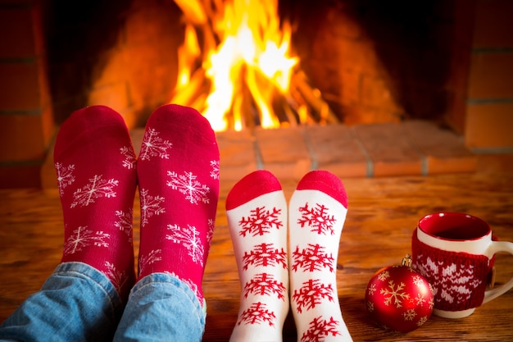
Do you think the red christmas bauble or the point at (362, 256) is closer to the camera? The red christmas bauble
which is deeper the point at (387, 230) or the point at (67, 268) The point at (387, 230)
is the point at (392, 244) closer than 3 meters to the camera Yes
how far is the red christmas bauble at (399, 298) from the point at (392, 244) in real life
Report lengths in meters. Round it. 0.3 meters
